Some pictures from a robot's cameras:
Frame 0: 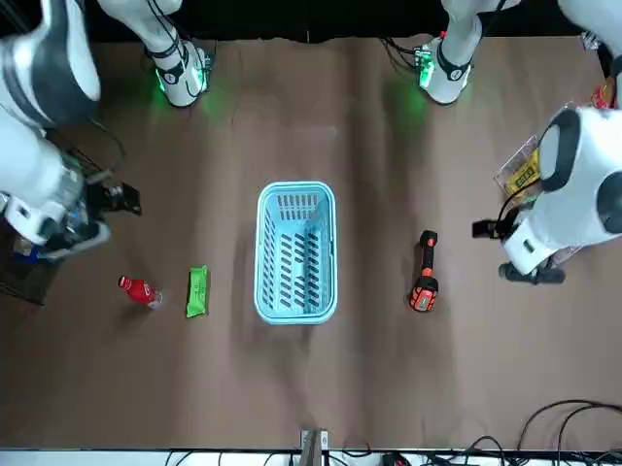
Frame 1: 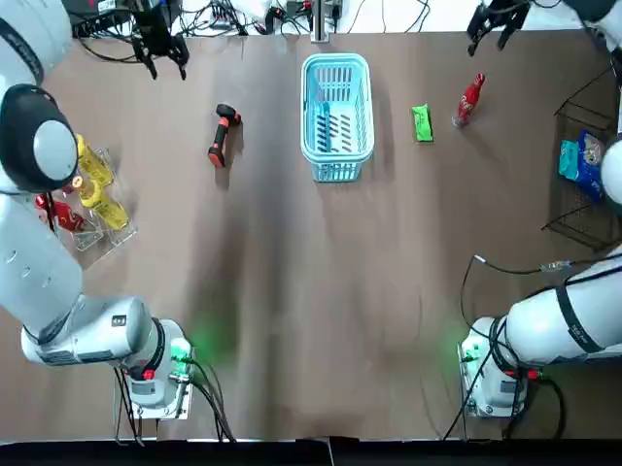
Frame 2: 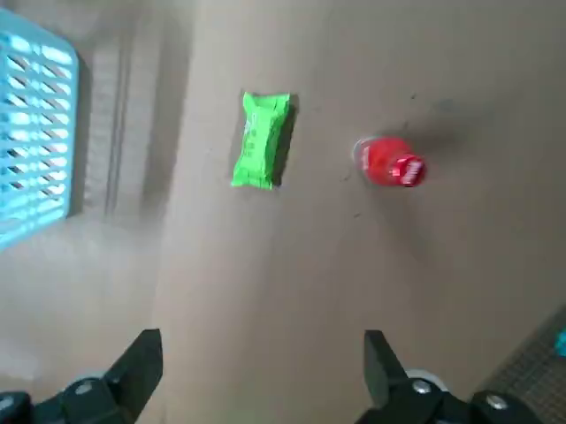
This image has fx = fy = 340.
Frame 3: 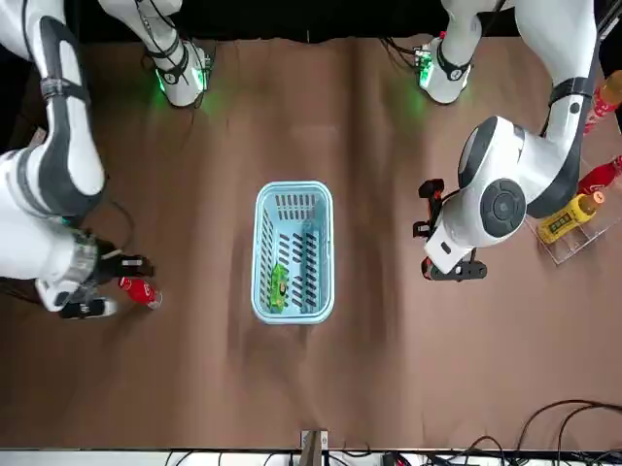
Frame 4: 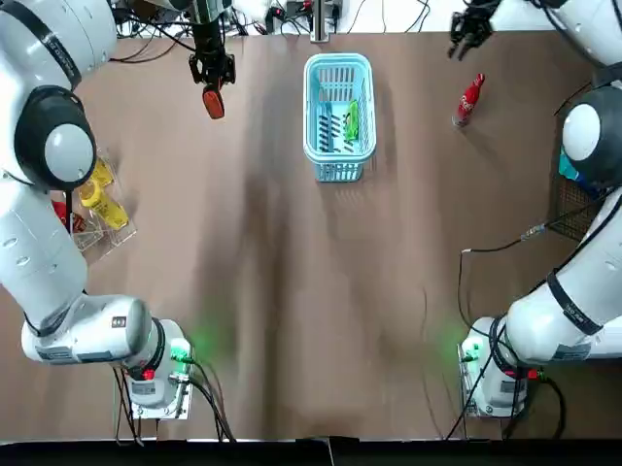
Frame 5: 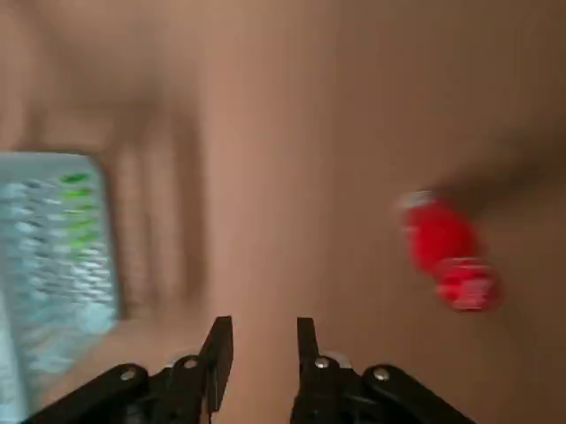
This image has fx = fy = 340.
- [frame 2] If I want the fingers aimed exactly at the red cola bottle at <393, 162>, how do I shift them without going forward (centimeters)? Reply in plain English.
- Correction is 10 cm right and 8 cm up.
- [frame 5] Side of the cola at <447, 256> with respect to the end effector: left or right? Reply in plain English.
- It's right for the cola at <447, 256>.
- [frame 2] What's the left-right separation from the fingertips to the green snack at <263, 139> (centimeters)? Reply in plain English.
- About 2 cm left.
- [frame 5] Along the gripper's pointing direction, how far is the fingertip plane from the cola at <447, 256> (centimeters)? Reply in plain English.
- That'd be 8 cm.
